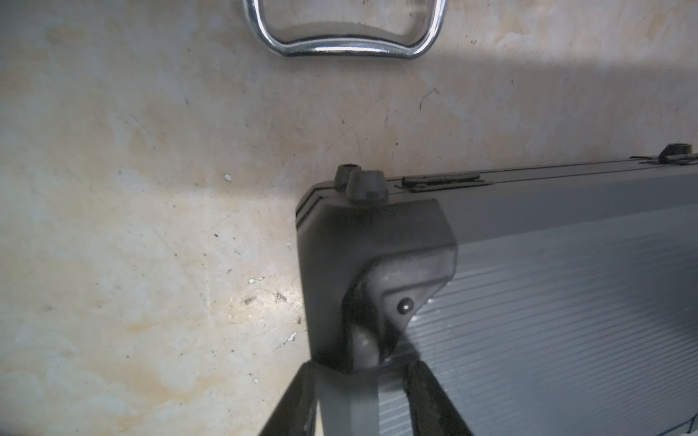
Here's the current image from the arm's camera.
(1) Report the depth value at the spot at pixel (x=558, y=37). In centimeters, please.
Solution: 15.9 centimeters
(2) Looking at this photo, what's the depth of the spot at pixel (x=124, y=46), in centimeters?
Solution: 10.8 centimeters
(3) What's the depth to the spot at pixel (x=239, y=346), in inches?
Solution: 6.5 inches
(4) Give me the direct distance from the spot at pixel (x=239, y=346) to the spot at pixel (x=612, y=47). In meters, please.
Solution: 0.325 meters
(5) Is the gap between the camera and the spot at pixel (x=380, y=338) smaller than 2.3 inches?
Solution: no
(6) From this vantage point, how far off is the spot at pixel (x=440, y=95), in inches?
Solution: 5.9 inches
